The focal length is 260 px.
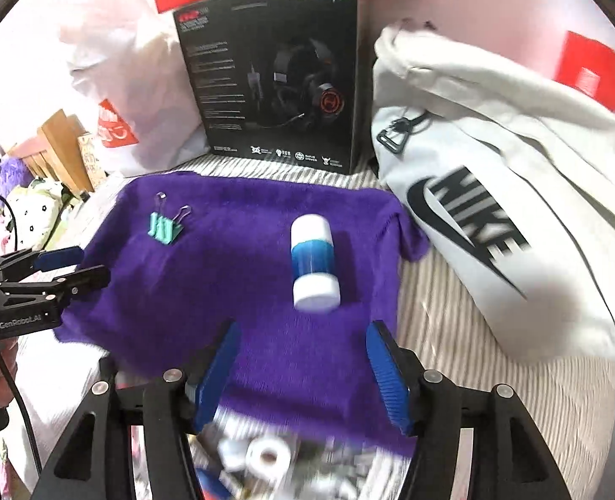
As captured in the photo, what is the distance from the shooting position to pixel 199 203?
285 mm

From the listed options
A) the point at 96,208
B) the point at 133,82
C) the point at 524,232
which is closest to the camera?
the point at 524,232

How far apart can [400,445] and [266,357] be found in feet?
0.400

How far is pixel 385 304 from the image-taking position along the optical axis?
0.181m

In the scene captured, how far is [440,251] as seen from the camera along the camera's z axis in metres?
0.227

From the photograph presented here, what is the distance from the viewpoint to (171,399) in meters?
0.062

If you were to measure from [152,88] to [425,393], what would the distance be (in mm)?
372

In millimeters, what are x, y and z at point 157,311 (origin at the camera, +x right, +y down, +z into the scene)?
(-143, 58, 214)

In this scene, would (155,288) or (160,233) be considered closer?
(155,288)

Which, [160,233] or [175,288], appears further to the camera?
[160,233]

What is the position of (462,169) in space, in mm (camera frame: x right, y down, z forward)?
(122, -65, 173)

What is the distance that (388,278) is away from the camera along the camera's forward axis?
7.61 inches

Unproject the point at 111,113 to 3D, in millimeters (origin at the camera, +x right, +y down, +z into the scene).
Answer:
(-237, -169, 218)

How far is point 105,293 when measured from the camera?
22.7cm

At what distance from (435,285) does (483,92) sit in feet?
0.580

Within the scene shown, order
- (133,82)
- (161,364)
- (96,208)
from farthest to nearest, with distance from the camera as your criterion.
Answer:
(96,208) > (133,82) > (161,364)

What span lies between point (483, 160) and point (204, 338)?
0.886 ft

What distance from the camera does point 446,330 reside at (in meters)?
0.198

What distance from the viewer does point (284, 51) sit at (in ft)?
0.671

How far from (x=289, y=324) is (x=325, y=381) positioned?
0.180 ft

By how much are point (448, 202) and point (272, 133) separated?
0.714 feet

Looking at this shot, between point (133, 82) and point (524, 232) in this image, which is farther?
point (133, 82)

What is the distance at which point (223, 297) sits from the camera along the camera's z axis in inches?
8.72
